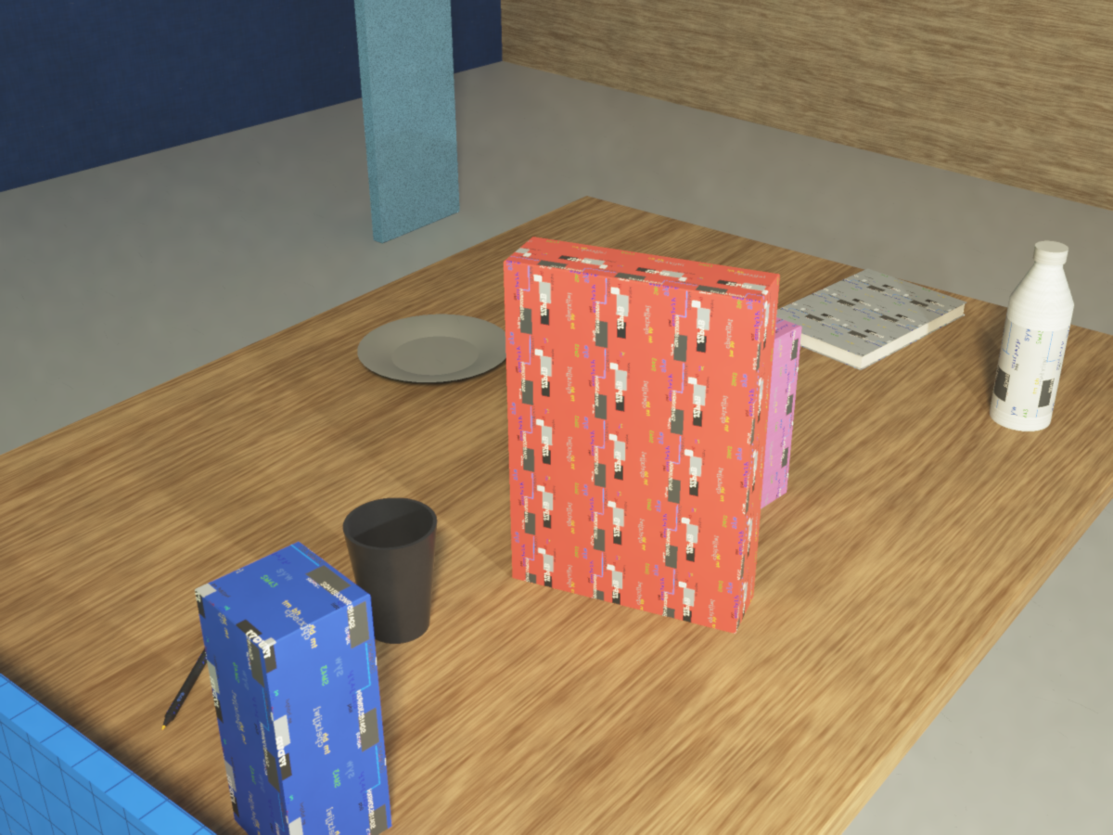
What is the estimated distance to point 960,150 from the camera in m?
4.048

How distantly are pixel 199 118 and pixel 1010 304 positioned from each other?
3.615 meters

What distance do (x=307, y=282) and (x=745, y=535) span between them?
2.529 meters

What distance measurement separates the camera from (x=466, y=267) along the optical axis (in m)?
1.699

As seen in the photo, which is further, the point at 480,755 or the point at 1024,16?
the point at 1024,16

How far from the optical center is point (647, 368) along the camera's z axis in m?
0.966

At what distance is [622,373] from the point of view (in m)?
0.976

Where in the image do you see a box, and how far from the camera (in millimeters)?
(638, 426), 992 millimeters

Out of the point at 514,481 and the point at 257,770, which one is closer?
the point at 257,770

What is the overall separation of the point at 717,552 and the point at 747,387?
0.147m

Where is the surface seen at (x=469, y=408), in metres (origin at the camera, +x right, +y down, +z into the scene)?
(-0.090, -0.009, 1.372)

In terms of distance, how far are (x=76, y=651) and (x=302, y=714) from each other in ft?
1.118

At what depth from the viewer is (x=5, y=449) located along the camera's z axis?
265.3 cm

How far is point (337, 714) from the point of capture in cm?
79.8

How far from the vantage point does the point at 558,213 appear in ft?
6.125

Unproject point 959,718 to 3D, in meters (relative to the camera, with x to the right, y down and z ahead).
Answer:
(0.594, 0.444, 1.952)

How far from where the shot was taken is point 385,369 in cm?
142.3

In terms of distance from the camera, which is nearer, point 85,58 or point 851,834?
point 851,834
